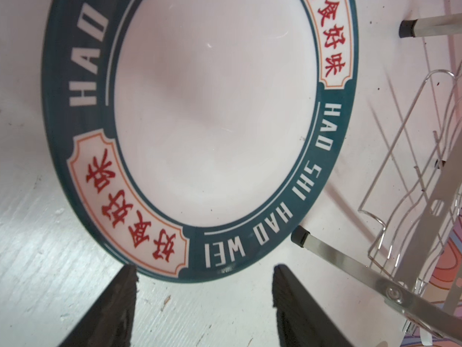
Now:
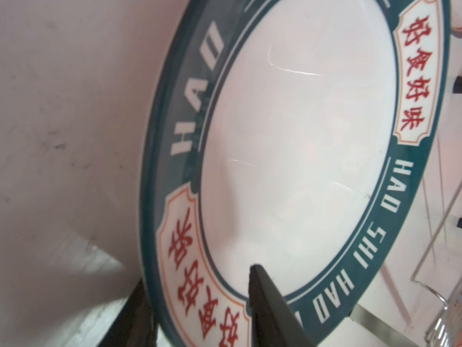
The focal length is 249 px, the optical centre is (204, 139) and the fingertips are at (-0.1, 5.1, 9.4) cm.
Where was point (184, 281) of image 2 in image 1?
[109, 203]
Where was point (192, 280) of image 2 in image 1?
[119, 204]
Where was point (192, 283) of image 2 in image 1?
[119, 206]
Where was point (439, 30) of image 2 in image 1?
out of view
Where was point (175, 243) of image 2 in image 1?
[93, 173]
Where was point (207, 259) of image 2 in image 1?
[135, 191]
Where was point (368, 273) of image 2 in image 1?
[306, 204]
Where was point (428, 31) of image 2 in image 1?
out of view
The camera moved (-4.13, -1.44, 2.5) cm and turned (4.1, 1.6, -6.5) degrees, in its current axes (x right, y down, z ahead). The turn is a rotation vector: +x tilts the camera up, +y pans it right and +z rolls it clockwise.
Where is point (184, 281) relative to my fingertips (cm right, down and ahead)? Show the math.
In image 1: (109, 203)
Lens distortion: small
Without the rotation = (109, 203) rotated by (-4.1, -1.6, 6.5) degrees = (91, 211)
Shift in x = 91 - 184 = -93 px
Pixels from centre = 91 - 204 = -113 px
Depth = (focal length × move right - pixels from centre × move ahead) / shift = (249 × (-4.13) - (-113) × 2.5) / (-93) = (-1028.37 - (-282.5)) / (-93) = -745.87 / (-93) = 8.0 cm
Right of the camera ≈ -0.7 cm
Down from the camera ≈ 4.3 cm
From the fingertips = (right, down, depth) - fingertips = (-0.7, 4.3, 8.0) - (-0.1, 5.1, 9.4) = (-0.6, -0.8, -1.4) cm
Would closing now pinch that exact spot? maybe
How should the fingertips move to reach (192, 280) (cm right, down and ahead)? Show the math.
In image 1: (119, 204)
Lens distortion: small
Without the rotation = (119, 204) rotated by (-4.1, -1.6, 6.5) degrees = (101, 213)
Shift in x = 101 - 192 = -91 px
Pixels from centre = 101 - 204 = -103 px
Depth = (focal length × move right - pixels from centre × move ahead) / shift = (249 × (-4.13) - (-103) × 2.5) / (-91) = (-1028.37 - (-257.5)) / (-91) = -770.87 / (-91) = 8.5 cm
Right of the camera ≈ -0.4 cm
Down from the camera ≈ 4.5 cm
From the fingertips = (right, down, depth) - fingertips = (-0.4, 4.5, 8.5) - (-0.1, 5.1, 9.4) = (-0.3, -0.6, -0.9) cm
Would closing now pinch that exact spot? yes
